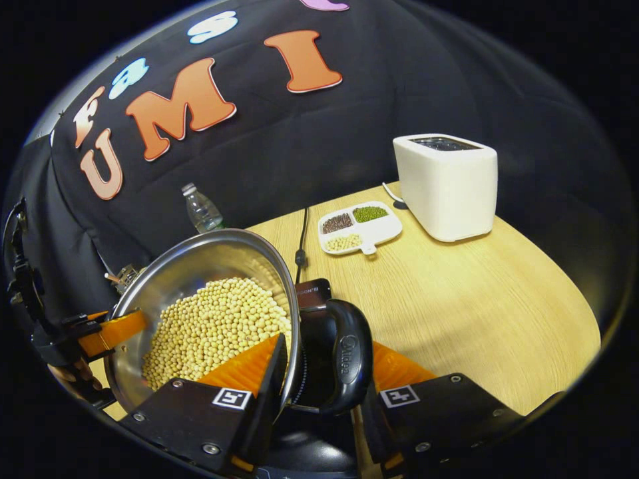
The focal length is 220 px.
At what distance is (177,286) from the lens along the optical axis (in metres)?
0.231

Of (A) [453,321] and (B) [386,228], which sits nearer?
(A) [453,321]

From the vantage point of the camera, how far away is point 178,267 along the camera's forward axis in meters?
0.230

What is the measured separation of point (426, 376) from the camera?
0.074m

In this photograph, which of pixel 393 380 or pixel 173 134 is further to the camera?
pixel 173 134

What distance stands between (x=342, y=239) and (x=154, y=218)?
69.5cm

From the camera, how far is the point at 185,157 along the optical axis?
0.519 metres

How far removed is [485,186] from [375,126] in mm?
387

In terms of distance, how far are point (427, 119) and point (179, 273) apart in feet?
2.332

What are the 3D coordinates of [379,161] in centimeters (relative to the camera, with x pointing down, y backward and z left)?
(-25.7, -57.7, -17.1)

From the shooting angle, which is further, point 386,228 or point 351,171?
point 351,171

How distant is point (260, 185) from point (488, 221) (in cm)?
57.1

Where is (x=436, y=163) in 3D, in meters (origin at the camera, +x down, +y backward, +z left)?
(-0.114, -0.239, -0.150)

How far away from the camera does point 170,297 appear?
0.740 ft

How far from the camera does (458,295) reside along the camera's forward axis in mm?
219

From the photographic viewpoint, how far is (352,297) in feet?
0.918

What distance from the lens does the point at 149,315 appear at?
200mm

